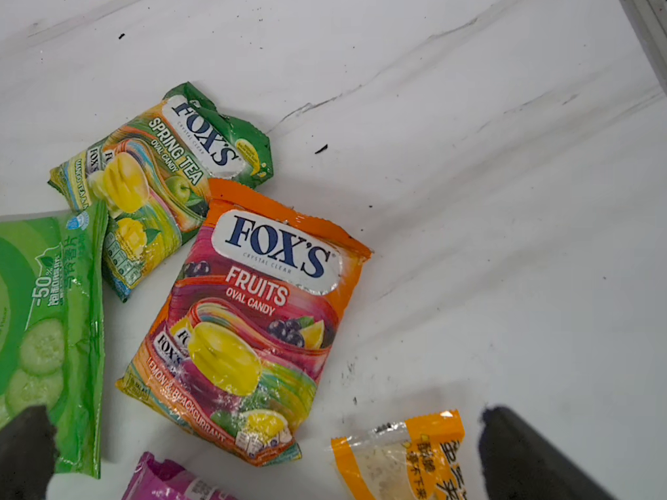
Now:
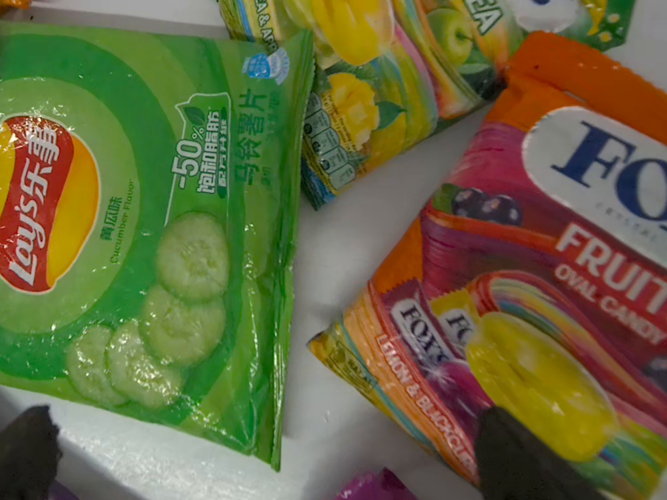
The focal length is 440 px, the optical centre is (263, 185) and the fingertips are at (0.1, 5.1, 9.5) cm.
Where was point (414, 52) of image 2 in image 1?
[160, 200]
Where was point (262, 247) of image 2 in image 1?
[78, 323]
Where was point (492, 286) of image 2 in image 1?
[198, 309]
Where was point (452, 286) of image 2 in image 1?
[180, 316]
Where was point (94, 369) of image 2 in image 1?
out of view
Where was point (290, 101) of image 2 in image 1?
[91, 237]
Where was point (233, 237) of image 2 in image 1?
[67, 326]
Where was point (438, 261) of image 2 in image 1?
[175, 305]
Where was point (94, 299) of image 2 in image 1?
out of view
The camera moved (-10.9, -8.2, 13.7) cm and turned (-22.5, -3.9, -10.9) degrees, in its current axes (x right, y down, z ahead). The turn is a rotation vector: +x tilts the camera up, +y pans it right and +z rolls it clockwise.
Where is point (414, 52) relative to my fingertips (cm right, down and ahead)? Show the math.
Match in image 1: (160, 200)
Lens distortion: small
With the camera's turn undone = (160, 200) rotated by (22.5, 3.9, 10.9) degrees = (201, 3)
Parallax in x = 201 - 414 = -213 px
Pixels from centre = 201 - 263 = -62 px
Depth = (focal length × move right - pixels from centre × move ahead) / parallax = (440 × (-10.9) - (-62) × 13.7) / (-213) = (-4796 - (-849.4)) / (-213) = -3946.6 / (-213) = 18.5 cm
Right of the camera ≈ 6.4 cm
Down from the camera ≈ -5.2 cm
Offset = (right, down, depth) - fingertips = (6.4, -5.2, 18.5) - (0.1, 5.1, 9.5) = (6.3, -10.3, 9.0) cm
Between the fingers? no
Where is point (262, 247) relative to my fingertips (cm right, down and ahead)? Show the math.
Match in image 1: (78, 323)
Lens distortion: small
With the camera's turn undone = (78, 323) rotated by (22.5, 3.9, 10.9) degrees = (112, 113)
Parallax in x = 112 - 262 = -150 px
Pixels from centre = 112 - 263 = -151 px
Depth = (focal length × move right - pixels from centre × move ahead) / parallax = (440 × (-10.9) - (-151) × 13.7) / (-150) = (-4796 - (-2068.7)) / (-150) = -2727.3 / (-150) = 18.2 cm
Right of the camera ≈ 0.0 cm
Down from the camera ≈ 2.4 cm
Offset = (right, down, depth) - fingertips = (0.0, 2.4, 18.2) - (0.1, 5.1, 9.5) = (-0.1, -2.7, 8.7) cm
Between the fingers? no
